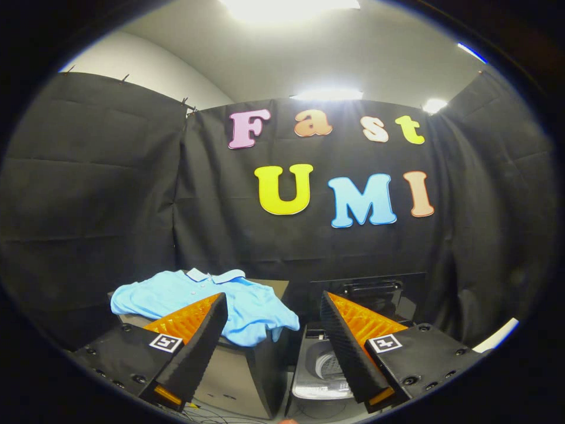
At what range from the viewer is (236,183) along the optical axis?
3.398 feet

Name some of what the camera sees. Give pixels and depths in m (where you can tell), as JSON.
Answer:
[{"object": "light blue polo shirt", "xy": [174, 292], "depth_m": 0.332}, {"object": "washing machine", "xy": [318, 368]}, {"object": "box", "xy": [245, 368]}]

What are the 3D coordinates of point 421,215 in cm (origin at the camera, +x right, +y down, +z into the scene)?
(77.7, 1.1, 87.9)

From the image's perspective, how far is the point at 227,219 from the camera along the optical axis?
1.006m

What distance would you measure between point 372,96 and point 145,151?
2998 mm

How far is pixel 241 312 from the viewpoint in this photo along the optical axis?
0.259 m

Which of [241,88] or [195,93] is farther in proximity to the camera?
[241,88]

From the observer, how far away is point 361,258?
924 mm

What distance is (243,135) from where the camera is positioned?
108.5 centimetres

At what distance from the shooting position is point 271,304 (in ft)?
1.018

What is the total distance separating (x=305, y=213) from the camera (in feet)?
3.339

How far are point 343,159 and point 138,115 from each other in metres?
1.219

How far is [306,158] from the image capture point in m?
1.059

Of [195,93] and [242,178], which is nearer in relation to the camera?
[242,178]

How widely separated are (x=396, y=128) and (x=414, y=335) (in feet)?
4.422

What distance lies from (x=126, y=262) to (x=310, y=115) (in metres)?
1.399

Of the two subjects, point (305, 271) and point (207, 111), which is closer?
point (305, 271)

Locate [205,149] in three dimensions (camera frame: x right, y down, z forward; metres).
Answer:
(-0.462, -0.437, 1.050)
